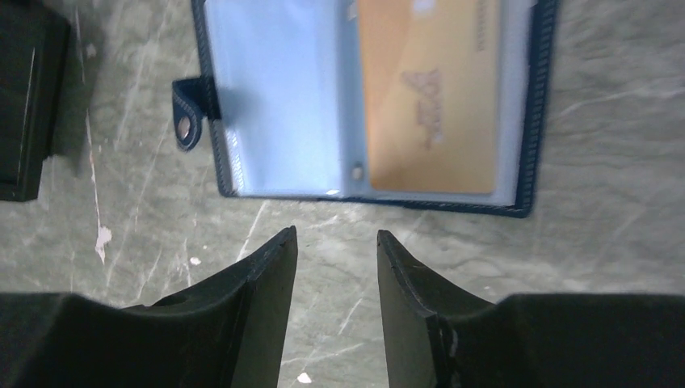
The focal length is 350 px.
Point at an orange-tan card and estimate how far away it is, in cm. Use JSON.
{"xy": [429, 38], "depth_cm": 13.7}
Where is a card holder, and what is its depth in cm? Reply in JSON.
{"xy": [286, 84], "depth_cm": 16.2}
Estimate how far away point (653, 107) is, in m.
0.13
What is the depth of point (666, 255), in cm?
14.6
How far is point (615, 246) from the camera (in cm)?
15.1
